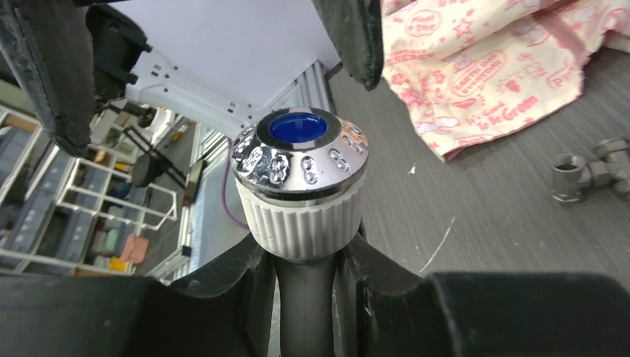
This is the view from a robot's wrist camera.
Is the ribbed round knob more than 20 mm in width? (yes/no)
yes
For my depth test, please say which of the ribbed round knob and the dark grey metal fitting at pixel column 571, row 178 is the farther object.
dark grey metal fitting
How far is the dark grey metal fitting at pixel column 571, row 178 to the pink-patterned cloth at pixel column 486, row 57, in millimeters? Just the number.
223
